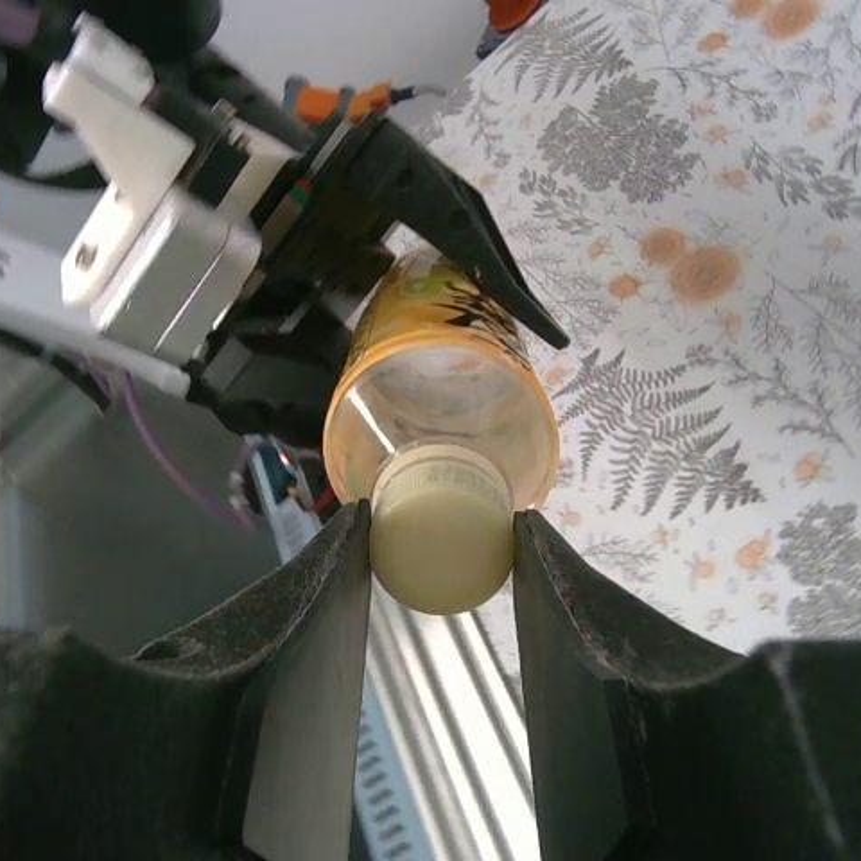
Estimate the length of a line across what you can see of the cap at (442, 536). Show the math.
Actual size ~ 3.5 cm
Edge pixels: (442, 443), (442, 614)
Size in pixels = 614 - 443 = 171 px
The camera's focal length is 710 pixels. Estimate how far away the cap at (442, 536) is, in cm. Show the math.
Distance from the camera = focal length * actual size / size in pixels = 710 * 3.5 / 171 = 14.5 cm
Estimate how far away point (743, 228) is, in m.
0.476
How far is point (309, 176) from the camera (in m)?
0.215
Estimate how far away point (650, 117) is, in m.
0.556
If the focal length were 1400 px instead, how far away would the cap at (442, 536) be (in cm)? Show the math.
Distance from the camera = focal length * actual size / size in pixels = 1400 * 3.5 / 171 = 28.7 cm
